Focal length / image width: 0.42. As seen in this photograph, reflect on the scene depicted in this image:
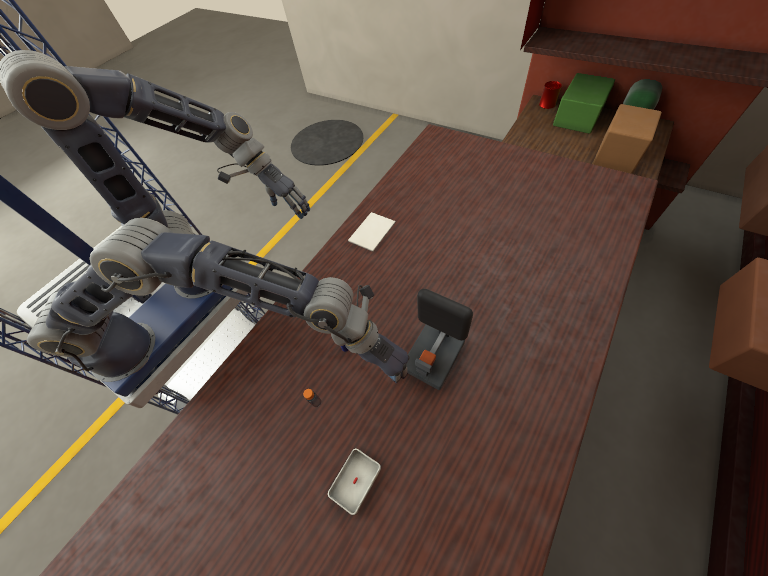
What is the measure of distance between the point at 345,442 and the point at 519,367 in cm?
50.9

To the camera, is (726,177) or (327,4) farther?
(327,4)

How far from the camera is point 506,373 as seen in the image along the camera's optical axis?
3.053 ft

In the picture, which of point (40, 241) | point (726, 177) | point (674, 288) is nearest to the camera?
point (674, 288)

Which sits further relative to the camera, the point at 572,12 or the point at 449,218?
the point at 572,12

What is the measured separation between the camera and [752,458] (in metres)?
1.343

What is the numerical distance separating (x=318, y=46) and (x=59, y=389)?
314.4cm

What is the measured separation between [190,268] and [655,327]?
2.131m

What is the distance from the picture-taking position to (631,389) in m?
1.617

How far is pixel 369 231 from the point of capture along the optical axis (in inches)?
49.41

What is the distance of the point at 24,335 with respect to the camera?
2.141 meters

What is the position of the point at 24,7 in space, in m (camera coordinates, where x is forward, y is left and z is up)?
(3.641, 3.850, 3.004)

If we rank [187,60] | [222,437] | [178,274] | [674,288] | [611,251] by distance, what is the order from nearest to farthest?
1. [178,274]
2. [222,437]
3. [611,251]
4. [674,288]
5. [187,60]

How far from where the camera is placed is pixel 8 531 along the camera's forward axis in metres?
1.548

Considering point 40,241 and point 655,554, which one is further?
point 40,241

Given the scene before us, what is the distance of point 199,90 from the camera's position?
146.12 inches

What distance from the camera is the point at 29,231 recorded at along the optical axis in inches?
105.93

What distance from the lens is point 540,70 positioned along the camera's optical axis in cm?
176.4

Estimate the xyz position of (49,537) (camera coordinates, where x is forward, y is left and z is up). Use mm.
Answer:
(1519, 1494, -1115)

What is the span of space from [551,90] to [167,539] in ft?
7.449

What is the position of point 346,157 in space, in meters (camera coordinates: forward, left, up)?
(2.793, 0.308, 1.072)

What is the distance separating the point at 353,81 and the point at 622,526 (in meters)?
3.498

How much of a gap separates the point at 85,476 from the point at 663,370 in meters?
2.847
